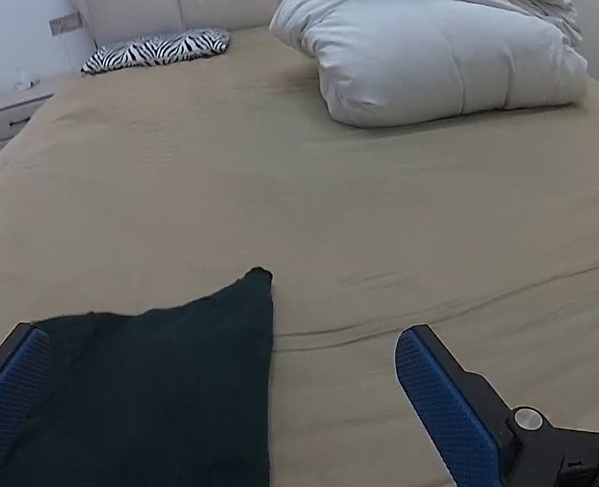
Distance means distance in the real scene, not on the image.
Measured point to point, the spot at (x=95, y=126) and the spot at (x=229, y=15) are 100.1 cm apart.
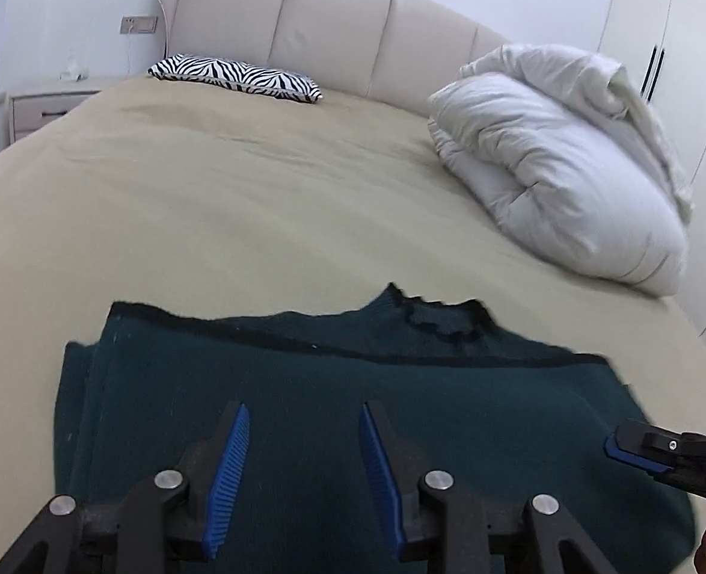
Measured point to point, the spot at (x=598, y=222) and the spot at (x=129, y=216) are 61.0 cm apart.
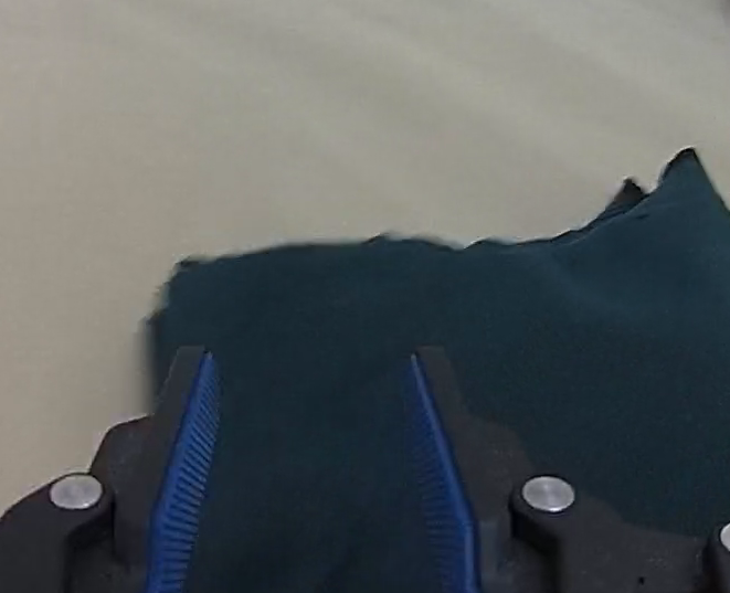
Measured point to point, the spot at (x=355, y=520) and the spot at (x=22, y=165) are 19.9 cm apart.
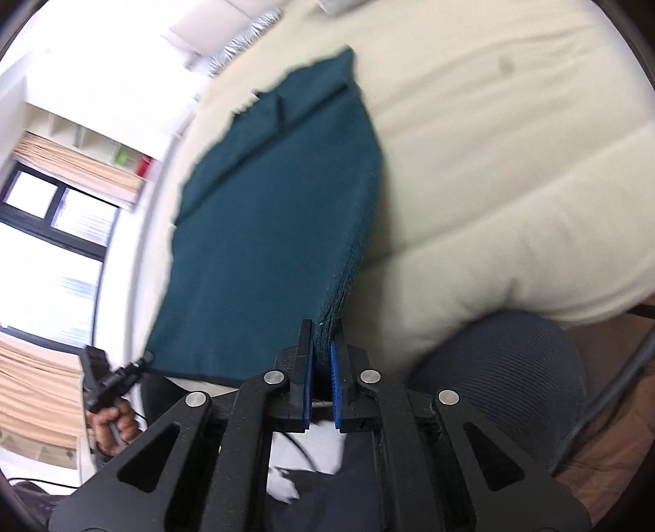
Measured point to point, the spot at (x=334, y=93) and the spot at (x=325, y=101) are 1.8 cm apart.
